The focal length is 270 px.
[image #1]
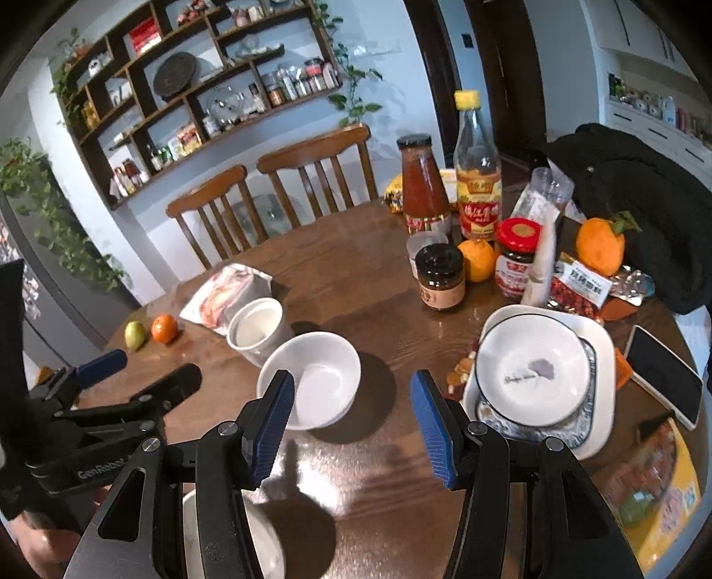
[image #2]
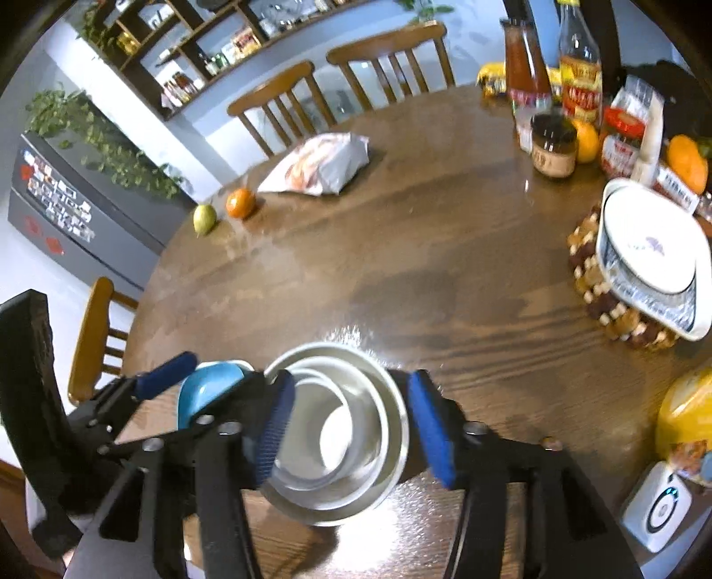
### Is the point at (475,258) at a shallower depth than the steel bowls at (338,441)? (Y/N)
N

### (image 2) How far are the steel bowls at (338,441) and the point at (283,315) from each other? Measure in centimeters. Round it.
17 centimeters

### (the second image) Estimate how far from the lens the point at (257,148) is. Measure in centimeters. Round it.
131 centimeters

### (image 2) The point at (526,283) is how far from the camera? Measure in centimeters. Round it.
22 centimeters

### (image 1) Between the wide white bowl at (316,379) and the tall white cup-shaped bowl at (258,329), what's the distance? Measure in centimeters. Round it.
12 centimeters

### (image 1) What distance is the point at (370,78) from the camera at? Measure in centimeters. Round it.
99 centimeters

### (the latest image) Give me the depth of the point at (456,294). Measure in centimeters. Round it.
25 centimeters

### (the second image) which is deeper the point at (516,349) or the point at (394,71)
the point at (394,71)

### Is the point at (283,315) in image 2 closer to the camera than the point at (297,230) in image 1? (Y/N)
Y

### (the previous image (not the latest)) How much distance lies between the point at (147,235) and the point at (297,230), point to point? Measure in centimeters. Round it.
125 centimeters

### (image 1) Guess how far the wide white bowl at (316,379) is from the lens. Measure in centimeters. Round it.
32 centimeters

